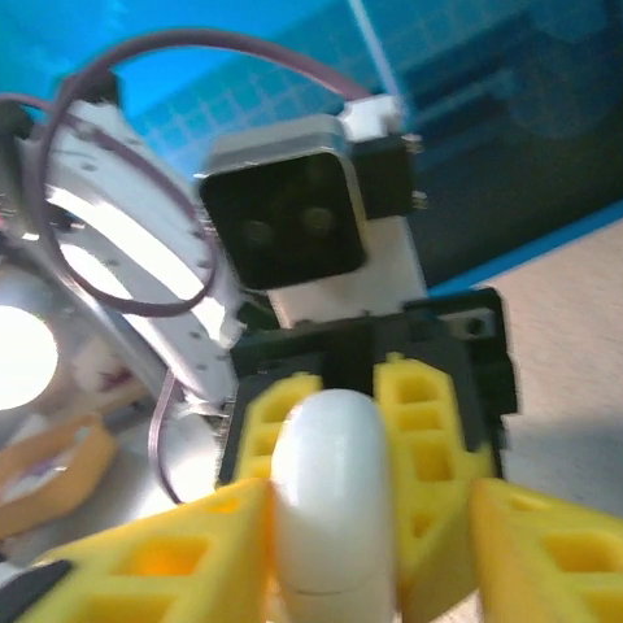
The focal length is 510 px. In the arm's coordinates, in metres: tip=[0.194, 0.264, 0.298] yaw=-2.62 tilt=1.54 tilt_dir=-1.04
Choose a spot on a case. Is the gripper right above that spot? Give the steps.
Case: pixel (329, 487)
Where the gripper would land: (374, 505)
Error right in the picture ≈ -0.003 m
Error up in the picture ≈ -0.007 m (measured parallel to the ground, though from here the point appears above the landing spot)
Picture right, in the arm's axes = (cos(yaw), sin(yaw)) = (cos(-2.62), sin(-2.62)) = (-0.867, -0.498)
Picture up, in the arm's axes = (-sin(yaw), cos(yaw)) = (0.498, -0.867)
Move = error right · picture right + error up · picture up = -0.003 · (-0.867, -0.498) + (-0.007) · (0.498, -0.867) = (-0.001, 0.008) m
Target = tip + move = (0.194, 0.264) + (-0.001, 0.008) = (0.193, 0.272) m
Length of the move = √((-0.001)² + 0.008²) = 0.008 m
Lined up (within 0.02 m)? 0.008 < 0.02, so yes
